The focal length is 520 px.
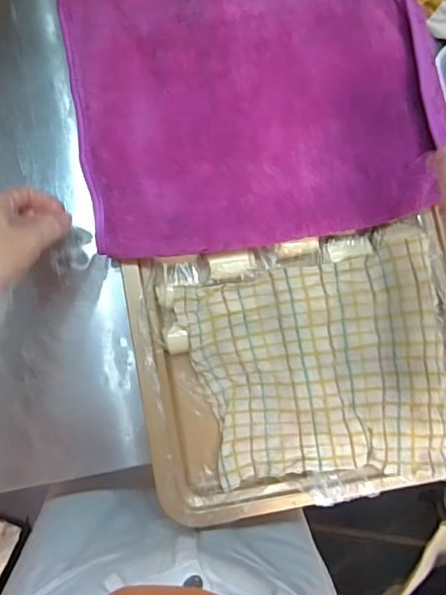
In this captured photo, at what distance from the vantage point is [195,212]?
0.488m

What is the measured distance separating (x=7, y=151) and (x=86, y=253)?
0.138 metres

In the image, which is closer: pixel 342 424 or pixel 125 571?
pixel 125 571

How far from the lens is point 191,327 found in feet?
1.644

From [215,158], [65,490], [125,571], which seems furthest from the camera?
[65,490]

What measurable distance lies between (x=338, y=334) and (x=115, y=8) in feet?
1.316

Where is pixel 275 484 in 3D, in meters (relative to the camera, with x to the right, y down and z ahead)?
(0.049, 0.178, 0.522)

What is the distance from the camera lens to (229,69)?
0.497 meters

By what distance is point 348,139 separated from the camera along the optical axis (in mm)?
508

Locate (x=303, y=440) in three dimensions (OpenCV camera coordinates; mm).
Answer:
(76, 136, 525)

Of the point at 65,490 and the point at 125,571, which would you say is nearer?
the point at 125,571

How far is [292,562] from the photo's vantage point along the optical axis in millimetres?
580

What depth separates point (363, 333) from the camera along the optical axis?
1.697 feet

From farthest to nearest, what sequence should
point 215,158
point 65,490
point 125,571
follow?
1. point 65,490
2. point 215,158
3. point 125,571

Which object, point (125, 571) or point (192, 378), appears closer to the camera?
point (125, 571)

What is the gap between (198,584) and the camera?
16.74 inches

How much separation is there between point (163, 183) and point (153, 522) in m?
0.342

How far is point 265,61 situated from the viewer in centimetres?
50.3

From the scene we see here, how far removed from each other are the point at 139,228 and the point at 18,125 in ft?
0.635

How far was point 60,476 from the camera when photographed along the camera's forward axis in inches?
20.23

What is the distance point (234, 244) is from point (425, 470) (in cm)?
27.9

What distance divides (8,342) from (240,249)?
9.89 inches

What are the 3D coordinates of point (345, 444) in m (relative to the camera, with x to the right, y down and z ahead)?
(0.116, 0.139, 0.523)
